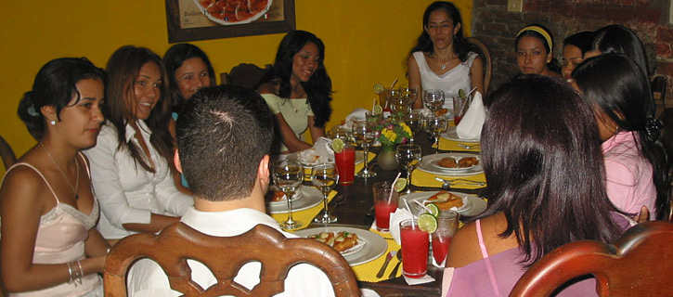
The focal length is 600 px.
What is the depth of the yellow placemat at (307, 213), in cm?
206.2
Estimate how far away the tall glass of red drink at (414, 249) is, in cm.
154.9
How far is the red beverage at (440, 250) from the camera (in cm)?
161.6
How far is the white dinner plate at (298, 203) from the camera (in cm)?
215.6
